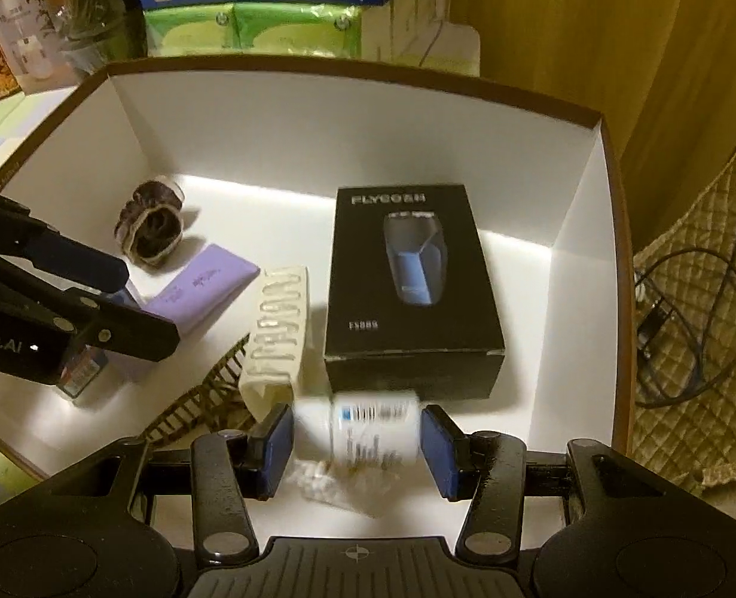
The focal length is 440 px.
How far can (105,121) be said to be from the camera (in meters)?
0.279

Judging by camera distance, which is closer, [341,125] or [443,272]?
[443,272]

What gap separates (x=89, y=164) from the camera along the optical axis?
0.909 ft

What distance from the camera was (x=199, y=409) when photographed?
0.230 meters

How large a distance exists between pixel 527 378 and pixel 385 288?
0.104 metres

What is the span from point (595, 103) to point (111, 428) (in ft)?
2.247

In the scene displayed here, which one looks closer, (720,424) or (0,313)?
(0,313)

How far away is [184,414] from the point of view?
0.230m

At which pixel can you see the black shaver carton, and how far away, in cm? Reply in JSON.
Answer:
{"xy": [412, 277], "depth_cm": 21.6}

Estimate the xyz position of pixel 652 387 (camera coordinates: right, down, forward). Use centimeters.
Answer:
(41.6, 12.6, 55.0)

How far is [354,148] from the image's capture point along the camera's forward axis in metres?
0.276

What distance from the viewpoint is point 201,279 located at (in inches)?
10.70

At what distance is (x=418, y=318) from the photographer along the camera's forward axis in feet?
0.652

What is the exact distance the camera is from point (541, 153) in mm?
234

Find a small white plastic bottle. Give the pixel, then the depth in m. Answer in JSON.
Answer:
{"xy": [364, 420], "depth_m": 0.131}

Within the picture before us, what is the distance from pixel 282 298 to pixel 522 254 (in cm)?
16.4

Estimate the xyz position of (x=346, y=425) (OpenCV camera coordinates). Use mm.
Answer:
(-6, 38, 130)

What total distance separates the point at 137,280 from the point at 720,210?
69.4 cm
